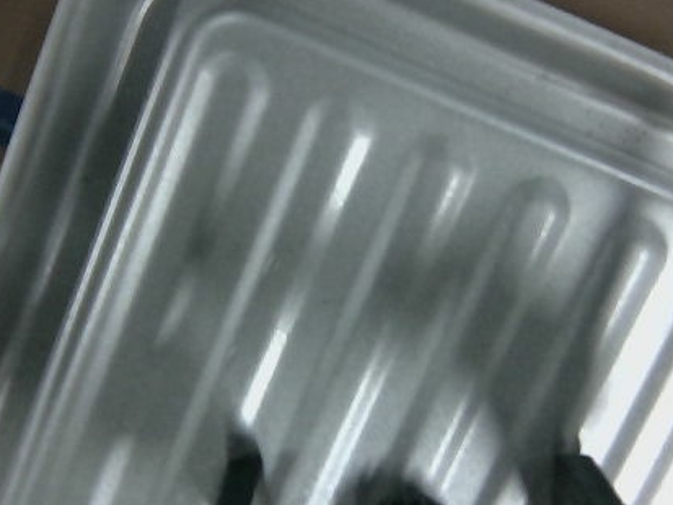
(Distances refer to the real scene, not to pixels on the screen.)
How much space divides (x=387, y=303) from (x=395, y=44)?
48 mm

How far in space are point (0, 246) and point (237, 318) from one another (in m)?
0.045

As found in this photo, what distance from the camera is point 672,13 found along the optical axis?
0.135 meters

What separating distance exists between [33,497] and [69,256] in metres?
0.050

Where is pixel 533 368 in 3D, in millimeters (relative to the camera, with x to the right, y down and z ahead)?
(38, 23, 147)

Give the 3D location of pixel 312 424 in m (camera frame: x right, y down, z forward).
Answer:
(-0.005, 0.034, 0.150)

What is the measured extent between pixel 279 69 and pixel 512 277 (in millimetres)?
58

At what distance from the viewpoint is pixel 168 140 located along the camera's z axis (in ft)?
0.452

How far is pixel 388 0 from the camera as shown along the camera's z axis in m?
0.130

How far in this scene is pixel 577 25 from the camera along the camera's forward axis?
132 mm

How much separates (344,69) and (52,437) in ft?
0.297

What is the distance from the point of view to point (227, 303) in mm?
145

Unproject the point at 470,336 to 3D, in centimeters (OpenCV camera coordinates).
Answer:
(2.6, 1.6, 14.6)

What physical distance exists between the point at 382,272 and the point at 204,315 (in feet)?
0.114

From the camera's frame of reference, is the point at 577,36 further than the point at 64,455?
No

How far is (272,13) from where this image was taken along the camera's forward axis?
133 mm

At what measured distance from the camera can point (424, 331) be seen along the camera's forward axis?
146 millimetres

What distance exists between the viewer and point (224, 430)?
0.493 feet

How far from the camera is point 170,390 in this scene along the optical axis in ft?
0.487

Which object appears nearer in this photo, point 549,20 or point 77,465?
point 549,20
